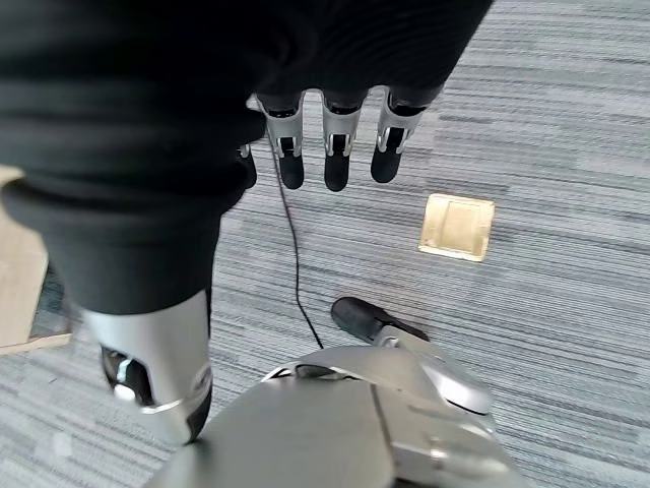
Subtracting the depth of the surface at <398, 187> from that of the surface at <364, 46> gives -53.2 cm.
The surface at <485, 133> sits 57.8 cm from the camera.
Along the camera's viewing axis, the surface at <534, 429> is 53.0 cm out.
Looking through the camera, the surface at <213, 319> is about 65.6 cm away.
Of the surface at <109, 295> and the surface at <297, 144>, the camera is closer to the surface at <109, 295>.
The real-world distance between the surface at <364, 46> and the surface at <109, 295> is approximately 6.8 cm.
